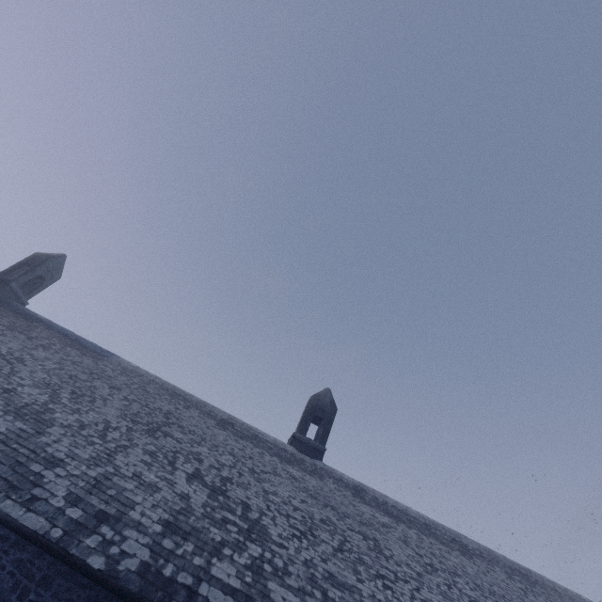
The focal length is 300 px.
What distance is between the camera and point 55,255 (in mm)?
19094

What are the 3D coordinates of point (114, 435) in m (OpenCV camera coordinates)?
(-6.46, 4.67, 10.41)

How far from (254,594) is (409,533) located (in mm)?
8421

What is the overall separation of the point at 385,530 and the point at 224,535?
7.31 meters

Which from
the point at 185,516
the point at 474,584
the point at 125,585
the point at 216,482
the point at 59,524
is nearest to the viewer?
the point at 125,585

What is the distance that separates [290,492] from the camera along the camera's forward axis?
11961mm

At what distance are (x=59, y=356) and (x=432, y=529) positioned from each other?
18.8m

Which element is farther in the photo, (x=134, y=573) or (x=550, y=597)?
(x=550, y=597)

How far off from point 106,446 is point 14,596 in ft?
13.1

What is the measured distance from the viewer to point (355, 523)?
11.9 m

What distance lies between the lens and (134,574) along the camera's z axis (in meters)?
6.66

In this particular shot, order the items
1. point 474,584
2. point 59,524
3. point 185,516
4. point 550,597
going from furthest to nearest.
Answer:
point 550,597 → point 474,584 → point 185,516 → point 59,524

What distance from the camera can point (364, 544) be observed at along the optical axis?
1098 cm

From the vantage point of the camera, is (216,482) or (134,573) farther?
(216,482)

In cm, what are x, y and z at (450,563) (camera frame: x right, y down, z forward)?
(595, 1049, 1202)

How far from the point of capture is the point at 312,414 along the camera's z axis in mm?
16469

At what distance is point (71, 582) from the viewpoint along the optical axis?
635 cm

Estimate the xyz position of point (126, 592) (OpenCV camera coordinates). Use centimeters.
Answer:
(-365, 609, 630)

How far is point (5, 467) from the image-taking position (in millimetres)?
7715

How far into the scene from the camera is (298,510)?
11156 mm

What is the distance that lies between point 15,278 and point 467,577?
26.1 m

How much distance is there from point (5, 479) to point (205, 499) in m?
5.14
